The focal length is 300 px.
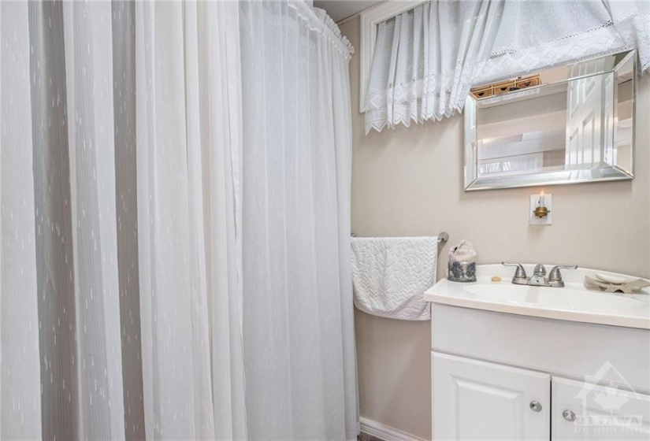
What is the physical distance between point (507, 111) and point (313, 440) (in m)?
1.58

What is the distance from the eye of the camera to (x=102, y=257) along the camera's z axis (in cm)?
59

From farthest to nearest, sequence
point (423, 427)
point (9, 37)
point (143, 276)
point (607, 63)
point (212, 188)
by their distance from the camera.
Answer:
point (423, 427) → point (607, 63) → point (212, 188) → point (143, 276) → point (9, 37)

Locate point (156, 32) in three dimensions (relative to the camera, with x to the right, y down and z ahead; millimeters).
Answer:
(-414, -461, 741)

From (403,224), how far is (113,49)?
1284 millimetres

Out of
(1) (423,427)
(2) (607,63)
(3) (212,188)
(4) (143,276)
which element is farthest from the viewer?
(1) (423,427)

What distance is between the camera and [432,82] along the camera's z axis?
1391 millimetres

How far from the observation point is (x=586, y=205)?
114 centimetres

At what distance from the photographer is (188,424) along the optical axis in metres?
0.72

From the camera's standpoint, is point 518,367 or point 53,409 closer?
point 53,409

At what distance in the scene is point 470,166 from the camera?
134 centimetres

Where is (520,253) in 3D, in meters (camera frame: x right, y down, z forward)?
(0.82, 0.14, 1.26)

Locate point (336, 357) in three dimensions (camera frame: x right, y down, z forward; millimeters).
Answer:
(54, 623, 1376)

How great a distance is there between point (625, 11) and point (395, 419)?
191 cm

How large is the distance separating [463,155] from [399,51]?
2.02 feet

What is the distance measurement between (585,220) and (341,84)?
1200 mm

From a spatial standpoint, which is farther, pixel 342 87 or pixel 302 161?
pixel 342 87

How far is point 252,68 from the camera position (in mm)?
1021

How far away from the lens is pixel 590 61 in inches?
43.9

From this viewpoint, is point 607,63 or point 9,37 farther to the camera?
point 607,63

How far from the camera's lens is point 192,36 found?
779 mm

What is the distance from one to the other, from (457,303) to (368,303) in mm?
594

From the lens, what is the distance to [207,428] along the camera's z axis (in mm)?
766
